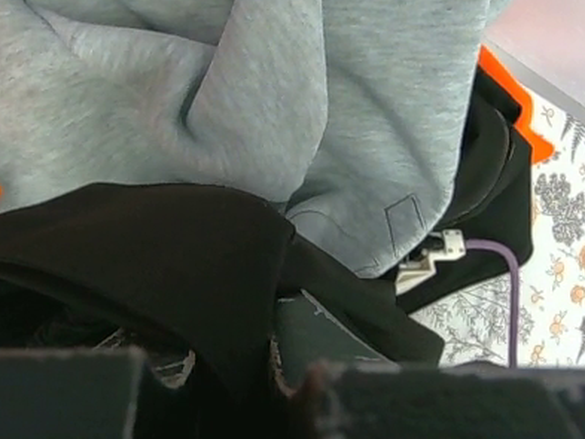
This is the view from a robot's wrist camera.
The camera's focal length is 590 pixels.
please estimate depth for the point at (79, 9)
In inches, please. It's roughly 10.4 inches from the lens.
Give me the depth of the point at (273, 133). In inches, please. Its depth is about 9.8 inches.
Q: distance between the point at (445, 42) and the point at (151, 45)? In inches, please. My estimate is 5.3 inches.
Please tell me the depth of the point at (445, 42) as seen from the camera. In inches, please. It's 10.5 inches away.
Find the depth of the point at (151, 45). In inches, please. Estimated at 9.7 inches.
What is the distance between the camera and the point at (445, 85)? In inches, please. Looks like 10.5 inches.
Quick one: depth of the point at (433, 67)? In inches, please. Looks like 10.6 inches.
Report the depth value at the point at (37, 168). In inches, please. It's about 10.4 inches away.
